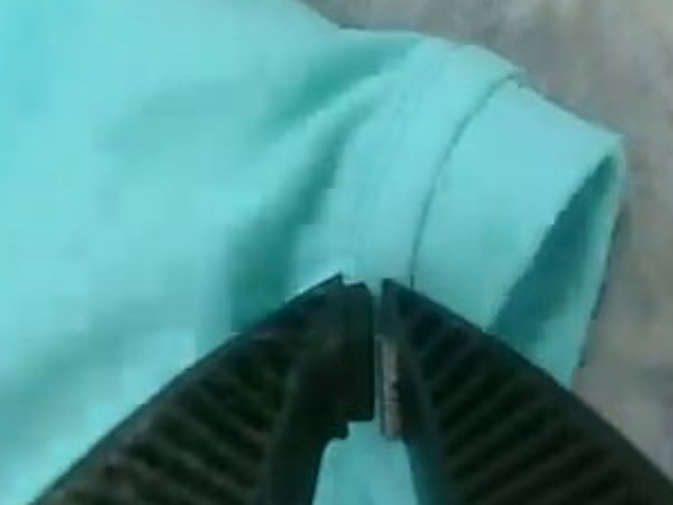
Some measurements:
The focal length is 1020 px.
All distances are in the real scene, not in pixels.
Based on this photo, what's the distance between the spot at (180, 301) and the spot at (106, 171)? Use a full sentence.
The segment joining the spot at (180, 301) and the spot at (106, 171) has a length of 0.8 inches.
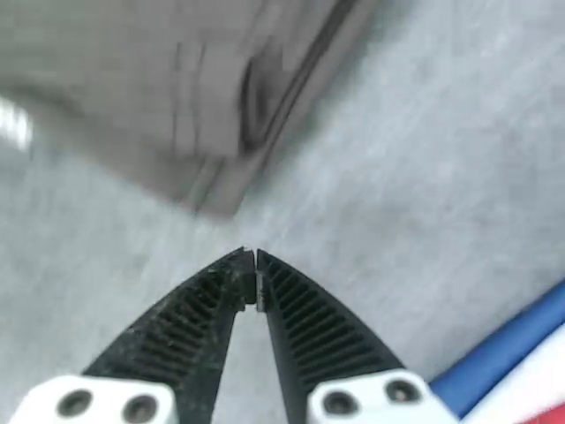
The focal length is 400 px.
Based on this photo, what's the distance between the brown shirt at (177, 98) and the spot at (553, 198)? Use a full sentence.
The segment joining the brown shirt at (177, 98) and the spot at (553, 198) has a length of 5.8 inches.
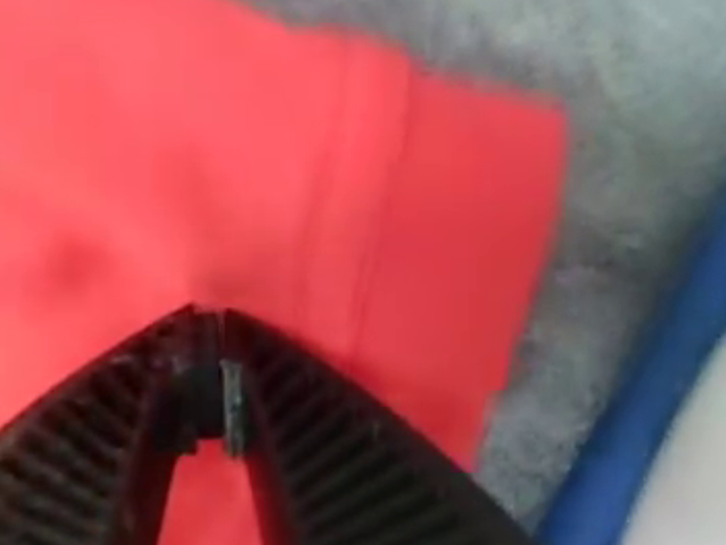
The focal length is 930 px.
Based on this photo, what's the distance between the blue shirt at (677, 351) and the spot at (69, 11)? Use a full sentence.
The segment joining the blue shirt at (677, 351) and the spot at (69, 11) has a length of 3.4 inches.
